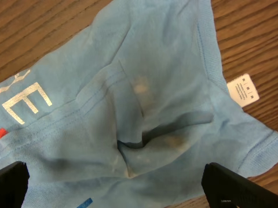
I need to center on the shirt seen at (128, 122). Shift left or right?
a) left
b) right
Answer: b
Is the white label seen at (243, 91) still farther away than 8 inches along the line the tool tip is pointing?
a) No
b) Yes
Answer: a
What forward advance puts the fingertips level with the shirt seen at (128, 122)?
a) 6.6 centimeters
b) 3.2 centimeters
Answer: a
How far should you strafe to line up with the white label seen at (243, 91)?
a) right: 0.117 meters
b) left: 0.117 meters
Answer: a
